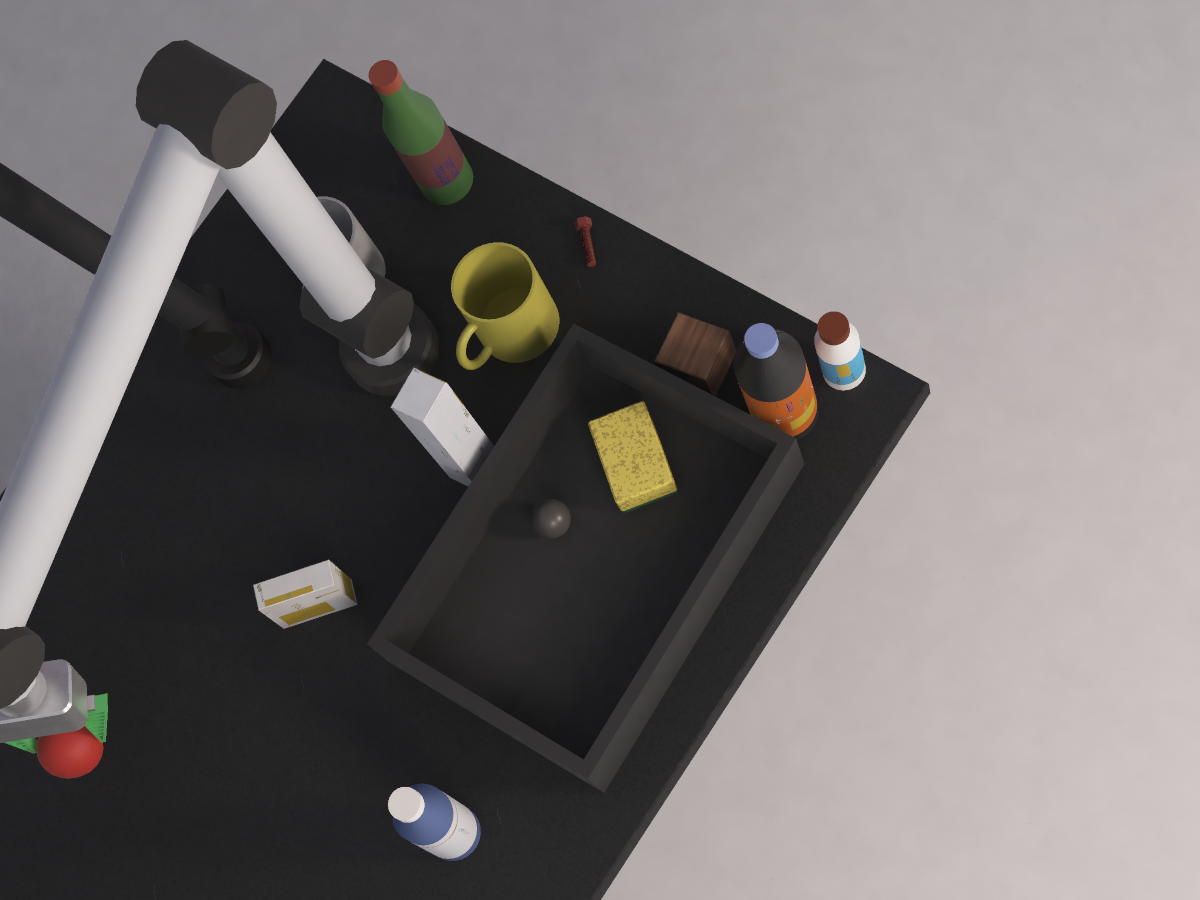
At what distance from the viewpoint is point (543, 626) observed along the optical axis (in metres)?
2.010

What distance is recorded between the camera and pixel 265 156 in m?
1.717

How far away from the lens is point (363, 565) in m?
2.074

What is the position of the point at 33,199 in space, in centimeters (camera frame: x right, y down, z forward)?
(-50.1, -22.1, 178.9)

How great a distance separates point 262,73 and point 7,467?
0.725 meters

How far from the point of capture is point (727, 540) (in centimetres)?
192.5

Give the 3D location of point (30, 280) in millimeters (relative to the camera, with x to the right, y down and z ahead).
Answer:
(-878, -261, 3123)

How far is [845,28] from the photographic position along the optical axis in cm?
298.1

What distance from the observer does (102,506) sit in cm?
215.8

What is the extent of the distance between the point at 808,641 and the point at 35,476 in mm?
1260

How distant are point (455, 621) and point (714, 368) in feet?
1.189

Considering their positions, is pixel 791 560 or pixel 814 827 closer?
pixel 791 560

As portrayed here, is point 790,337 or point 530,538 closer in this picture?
point 790,337

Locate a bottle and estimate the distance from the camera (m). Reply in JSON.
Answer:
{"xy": [776, 380], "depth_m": 1.891}

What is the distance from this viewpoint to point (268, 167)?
68.08 inches

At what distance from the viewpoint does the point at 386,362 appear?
82.69 inches

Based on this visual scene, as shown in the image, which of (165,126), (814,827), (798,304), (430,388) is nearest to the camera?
(165,126)

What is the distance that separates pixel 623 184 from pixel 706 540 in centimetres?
107.8

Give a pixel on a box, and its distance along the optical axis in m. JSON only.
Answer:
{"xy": [305, 594], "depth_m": 1.996}
